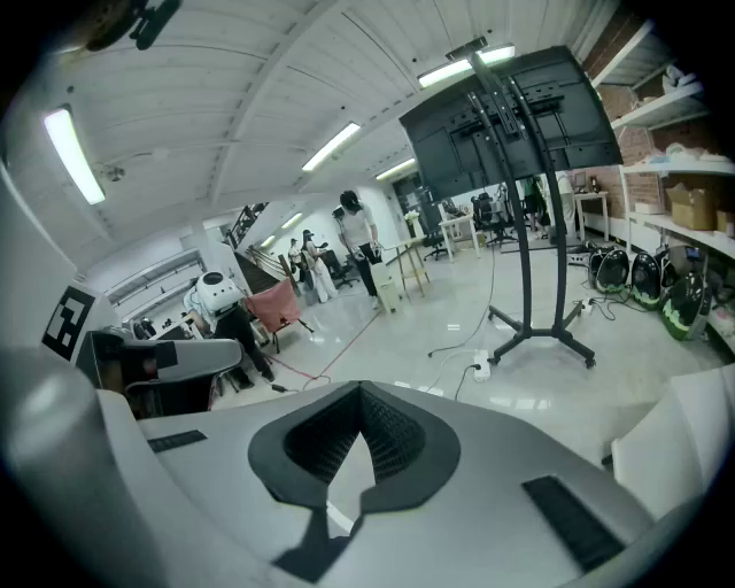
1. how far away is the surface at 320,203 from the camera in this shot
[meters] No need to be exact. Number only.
4.5
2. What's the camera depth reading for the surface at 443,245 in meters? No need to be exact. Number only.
3.8
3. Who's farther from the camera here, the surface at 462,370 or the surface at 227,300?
surface at 227,300
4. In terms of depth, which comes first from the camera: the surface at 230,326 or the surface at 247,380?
surface at 230,326
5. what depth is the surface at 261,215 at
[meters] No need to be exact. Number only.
4.2
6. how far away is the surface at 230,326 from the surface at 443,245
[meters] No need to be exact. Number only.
4.2
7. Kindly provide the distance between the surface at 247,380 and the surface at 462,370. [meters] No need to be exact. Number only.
2.1
